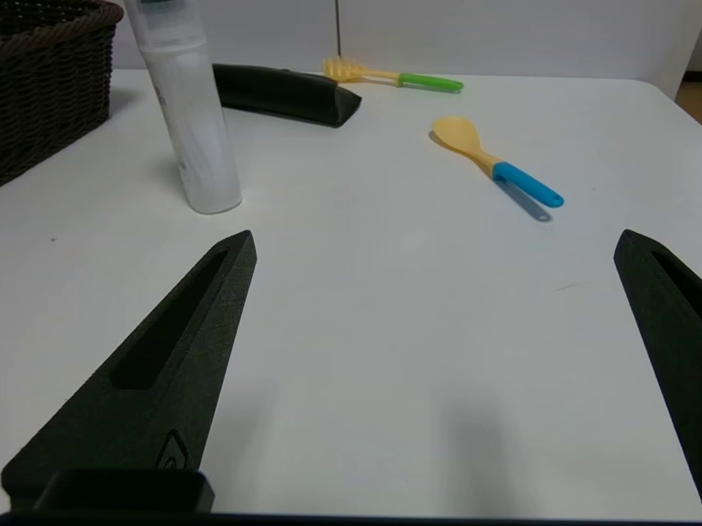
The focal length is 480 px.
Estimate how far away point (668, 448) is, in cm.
22.0
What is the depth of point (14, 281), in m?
0.311
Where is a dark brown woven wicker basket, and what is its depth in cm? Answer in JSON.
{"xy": [17, 53], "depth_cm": 37.1}
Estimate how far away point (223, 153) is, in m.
0.354
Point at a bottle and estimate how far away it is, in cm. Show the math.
Position in the image: (175, 88)
Edges: (162, 109), (217, 93)
Size in the image = √((217 - 162)² + (109 - 93)²) = 57 px
True size ≈ 3.8 cm
Distance = focal length × true size / size in the image = 480 × 3.8 / 57 = 32.0 cm
